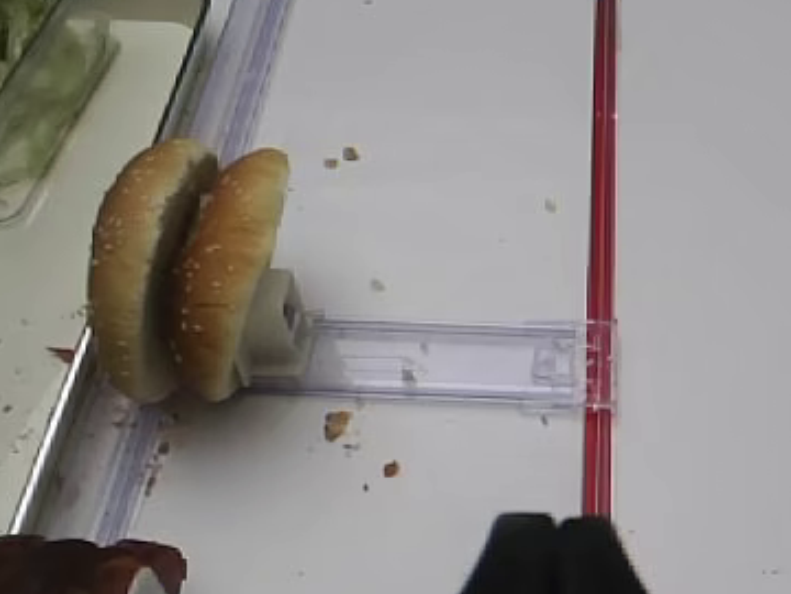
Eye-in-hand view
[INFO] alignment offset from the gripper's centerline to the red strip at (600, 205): right by 2.1 centimetres / down by 6.0 centimetres
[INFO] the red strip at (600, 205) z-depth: 45.3 centimetres
